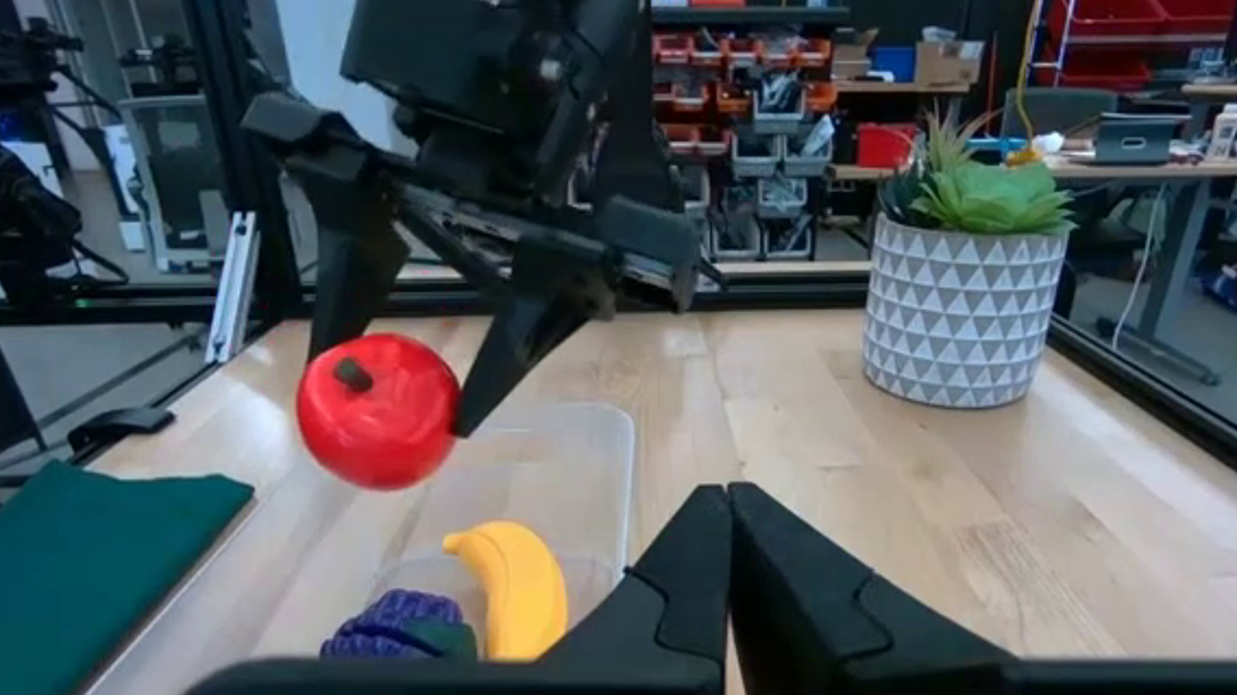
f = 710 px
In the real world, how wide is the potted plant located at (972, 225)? Probably around 12.0 cm.
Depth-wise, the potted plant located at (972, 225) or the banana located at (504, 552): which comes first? I'd say the banana.
